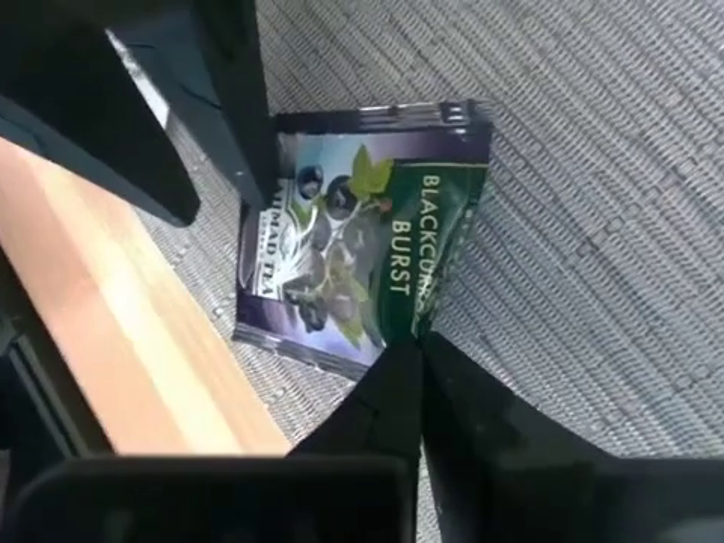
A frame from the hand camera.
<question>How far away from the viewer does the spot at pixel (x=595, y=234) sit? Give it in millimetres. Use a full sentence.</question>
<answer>Measured from the camera, the spot at pixel (x=595, y=234) is 93 mm away.</answer>
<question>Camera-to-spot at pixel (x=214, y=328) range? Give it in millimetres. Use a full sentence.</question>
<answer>The distance from the camera to the spot at pixel (x=214, y=328) is 150 mm.</answer>
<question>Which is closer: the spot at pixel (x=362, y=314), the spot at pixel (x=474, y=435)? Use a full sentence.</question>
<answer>Of the spot at pixel (x=362, y=314) and the spot at pixel (x=474, y=435), the camera is closer to the spot at pixel (x=474, y=435).</answer>
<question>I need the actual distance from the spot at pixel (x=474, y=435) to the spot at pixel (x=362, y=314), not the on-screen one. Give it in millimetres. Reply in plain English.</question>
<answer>Straight-line distance, the spot at pixel (x=474, y=435) to the spot at pixel (x=362, y=314): 50 mm.</answer>
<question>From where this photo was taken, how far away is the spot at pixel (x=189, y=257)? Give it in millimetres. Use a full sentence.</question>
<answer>In this image, the depth of the spot at pixel (x=189, y=257) is roughly 151 mm.</answer>
